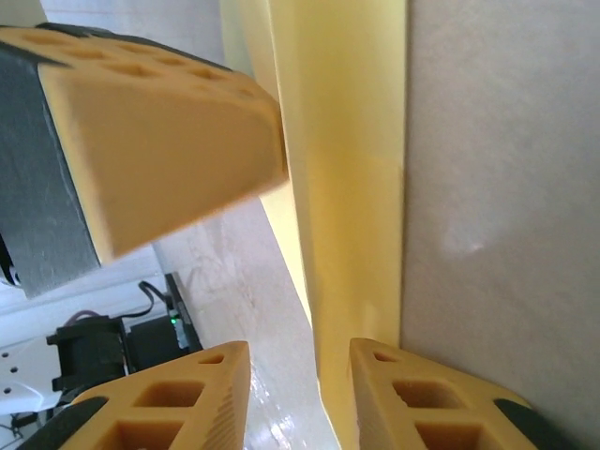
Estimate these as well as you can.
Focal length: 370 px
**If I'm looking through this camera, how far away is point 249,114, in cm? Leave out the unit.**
7

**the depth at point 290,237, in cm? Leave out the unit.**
13

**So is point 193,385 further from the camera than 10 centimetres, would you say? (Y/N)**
N

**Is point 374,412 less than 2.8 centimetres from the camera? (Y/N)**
N

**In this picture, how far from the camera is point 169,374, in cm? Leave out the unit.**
7

